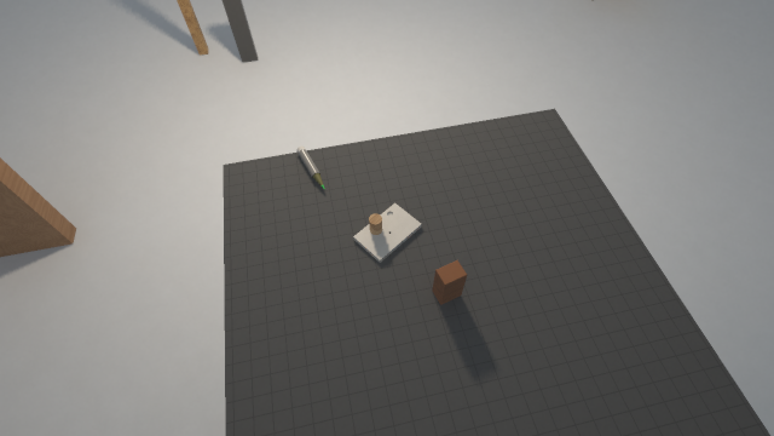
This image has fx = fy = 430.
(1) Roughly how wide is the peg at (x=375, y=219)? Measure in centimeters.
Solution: 2.4
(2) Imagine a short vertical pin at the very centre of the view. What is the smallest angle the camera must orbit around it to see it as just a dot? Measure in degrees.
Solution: 35
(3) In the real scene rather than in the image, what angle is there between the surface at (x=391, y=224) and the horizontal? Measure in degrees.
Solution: 0
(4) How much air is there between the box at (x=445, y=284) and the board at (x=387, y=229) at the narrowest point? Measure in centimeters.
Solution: 10.3
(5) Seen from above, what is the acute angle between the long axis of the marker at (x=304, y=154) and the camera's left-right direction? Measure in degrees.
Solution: 61
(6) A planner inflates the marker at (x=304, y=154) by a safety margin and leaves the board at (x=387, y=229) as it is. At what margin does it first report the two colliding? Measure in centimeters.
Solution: 12.3
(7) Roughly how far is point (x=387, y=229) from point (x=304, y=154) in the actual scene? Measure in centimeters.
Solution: 25.3
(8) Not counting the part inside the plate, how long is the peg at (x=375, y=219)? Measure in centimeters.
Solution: 3.5
